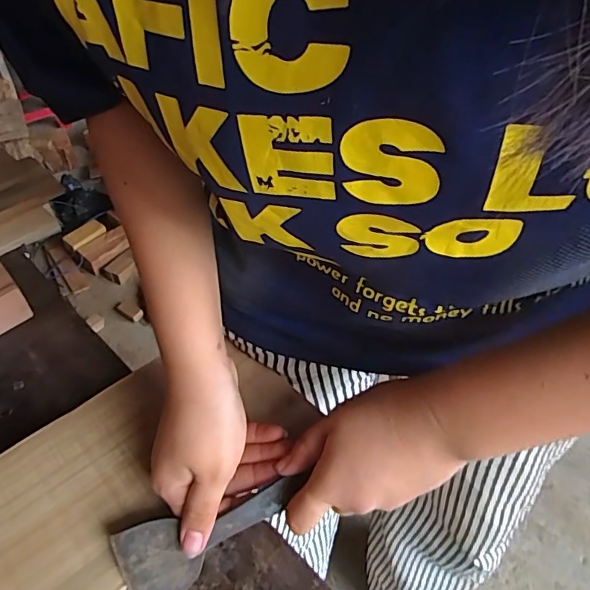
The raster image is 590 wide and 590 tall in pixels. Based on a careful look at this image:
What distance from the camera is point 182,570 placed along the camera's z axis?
13.03 inches

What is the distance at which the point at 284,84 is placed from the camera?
0.527 ft

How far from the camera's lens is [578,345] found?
0.271 metres

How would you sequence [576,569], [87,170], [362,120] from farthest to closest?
[87,170]
[576,569]
[362,120]

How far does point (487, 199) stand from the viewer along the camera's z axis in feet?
0.604

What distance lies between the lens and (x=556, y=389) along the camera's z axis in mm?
271

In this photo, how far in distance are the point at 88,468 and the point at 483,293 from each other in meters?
0.309

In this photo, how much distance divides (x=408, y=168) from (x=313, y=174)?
3.5 cm

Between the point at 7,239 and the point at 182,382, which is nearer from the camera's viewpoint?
the point at 182,382

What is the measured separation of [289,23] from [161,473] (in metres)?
0.278

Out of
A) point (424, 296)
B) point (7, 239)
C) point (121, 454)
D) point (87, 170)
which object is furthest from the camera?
point (87, 170)

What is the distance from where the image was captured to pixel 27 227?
55.9 cm

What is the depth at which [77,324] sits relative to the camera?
1.658 feet

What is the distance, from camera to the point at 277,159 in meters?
0.188

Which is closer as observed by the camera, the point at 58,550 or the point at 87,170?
the point at 58,550

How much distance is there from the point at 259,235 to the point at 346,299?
0.318 ft

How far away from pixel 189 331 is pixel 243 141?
166mm

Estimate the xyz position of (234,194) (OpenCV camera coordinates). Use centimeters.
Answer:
(-2.7, -4.4, 21.3)

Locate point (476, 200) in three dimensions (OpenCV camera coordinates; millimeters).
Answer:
(65, -35, 186)

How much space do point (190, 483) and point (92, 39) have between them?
0.872 feet

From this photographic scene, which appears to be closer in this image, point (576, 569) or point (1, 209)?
point (1, 209)

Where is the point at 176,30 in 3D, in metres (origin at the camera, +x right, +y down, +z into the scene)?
(-0.041, -0.091, 0.160)

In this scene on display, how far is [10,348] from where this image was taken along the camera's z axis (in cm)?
47.8
